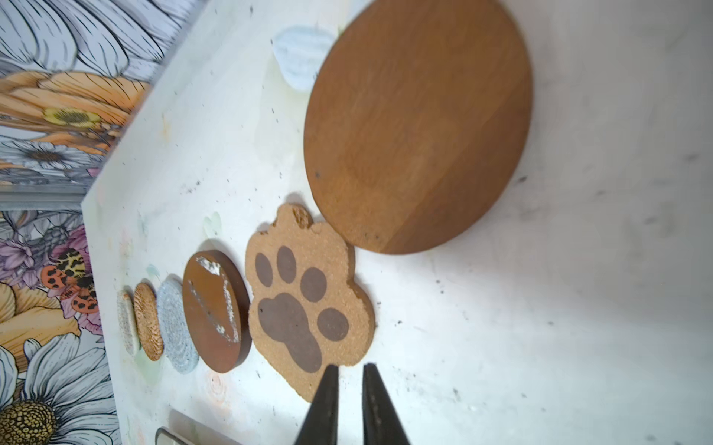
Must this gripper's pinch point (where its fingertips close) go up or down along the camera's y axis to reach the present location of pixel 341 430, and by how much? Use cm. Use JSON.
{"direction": "down", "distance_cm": 7.2}

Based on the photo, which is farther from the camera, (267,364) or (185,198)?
(185,198)

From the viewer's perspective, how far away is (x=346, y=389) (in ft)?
0.525

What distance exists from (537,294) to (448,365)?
0.167ft

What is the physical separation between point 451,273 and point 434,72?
0.082 m

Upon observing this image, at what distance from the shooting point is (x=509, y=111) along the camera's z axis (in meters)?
0.090

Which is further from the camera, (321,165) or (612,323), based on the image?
(321,165)

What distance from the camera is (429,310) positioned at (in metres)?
0.123

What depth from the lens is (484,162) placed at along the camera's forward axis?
0.095m

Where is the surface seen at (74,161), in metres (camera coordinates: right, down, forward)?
(-0.545, -0.140, 0.494)

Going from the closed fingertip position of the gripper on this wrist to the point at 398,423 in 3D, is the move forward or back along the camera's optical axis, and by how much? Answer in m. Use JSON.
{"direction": "back", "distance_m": 0.029}

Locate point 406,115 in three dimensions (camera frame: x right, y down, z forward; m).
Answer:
(0.026, -0.051, 0.112)

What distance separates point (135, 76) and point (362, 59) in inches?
14.51

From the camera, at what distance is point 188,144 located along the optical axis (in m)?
0.253

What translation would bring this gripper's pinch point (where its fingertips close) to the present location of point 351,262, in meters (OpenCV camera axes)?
(0.002, -0.035, 0.051)

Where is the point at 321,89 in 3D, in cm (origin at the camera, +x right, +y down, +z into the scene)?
(-1.5, -7.6, 13.9)

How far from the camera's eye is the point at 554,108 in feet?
0.297

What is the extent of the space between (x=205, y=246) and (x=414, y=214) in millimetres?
224

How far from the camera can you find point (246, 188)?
203 mm

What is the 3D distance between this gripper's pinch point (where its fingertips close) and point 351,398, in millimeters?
79

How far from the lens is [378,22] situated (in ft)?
0.386

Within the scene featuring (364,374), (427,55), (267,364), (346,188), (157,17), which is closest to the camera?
(364,374)

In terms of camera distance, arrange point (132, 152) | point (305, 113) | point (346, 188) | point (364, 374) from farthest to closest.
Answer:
point (132, 152) > point (305, 113) > point (346, 188) > point (364, 374)

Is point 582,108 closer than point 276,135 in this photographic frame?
Yes

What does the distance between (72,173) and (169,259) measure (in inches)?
18.48

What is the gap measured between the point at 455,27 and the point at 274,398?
254 mm

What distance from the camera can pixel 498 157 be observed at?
3.63 inches
